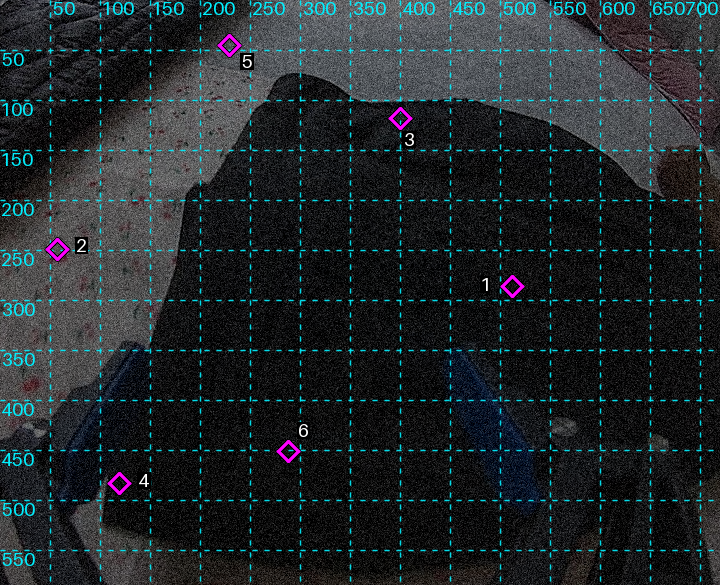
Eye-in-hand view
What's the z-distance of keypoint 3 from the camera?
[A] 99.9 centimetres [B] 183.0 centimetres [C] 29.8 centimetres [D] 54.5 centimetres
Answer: C
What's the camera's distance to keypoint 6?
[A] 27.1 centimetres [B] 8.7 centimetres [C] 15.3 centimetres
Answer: C
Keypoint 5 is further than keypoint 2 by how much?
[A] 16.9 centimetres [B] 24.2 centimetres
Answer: A
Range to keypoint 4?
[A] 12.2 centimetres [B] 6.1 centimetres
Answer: A
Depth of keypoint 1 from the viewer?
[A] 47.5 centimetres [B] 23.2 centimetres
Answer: B
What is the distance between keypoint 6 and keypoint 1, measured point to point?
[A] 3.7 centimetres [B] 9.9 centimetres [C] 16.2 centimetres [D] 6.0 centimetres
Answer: C
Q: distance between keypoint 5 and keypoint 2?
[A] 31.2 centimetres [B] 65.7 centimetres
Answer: A
